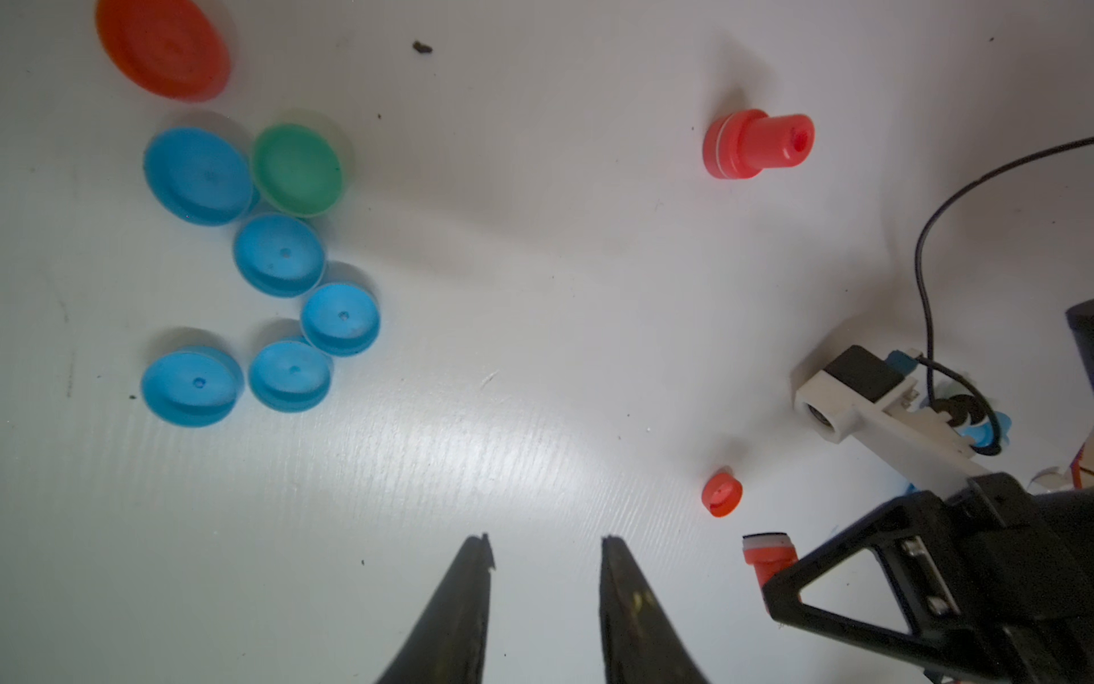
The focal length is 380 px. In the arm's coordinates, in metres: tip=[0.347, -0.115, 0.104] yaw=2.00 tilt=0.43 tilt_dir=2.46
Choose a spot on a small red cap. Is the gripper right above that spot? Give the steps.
Small red cap: at (165, 46)
Spot straight below the gripper: (472, 405)
Error right in the picture ≈ -0.082 m
Error up in the picture ≈ 0.120 m
Picture right, in the arm's axes = (cos(yaw), sin(yaw)) = (cos(2.00), sin(2.00)) = (-0.416, 0.909)
Picture up, in the arm's axes = (-sin(yaw), cos(yaw)) = (-0.909, -0.416)
Move = error right × picture right + error up × picture up = -0.082 × (-0.416, 0.909) + 0.120 × (-0.909, -0.416) = (-0.075, -0.124) m
New position = tip + move = (0.347, -0.115) + (-0.075, -0.124) = (0.272, -0.239) m
Length of the move = √((-0.075)² + (-0.124)²) = 0.145 m
Lined up (within 0.02 m)? 0.145 ≥ 0.02, so no
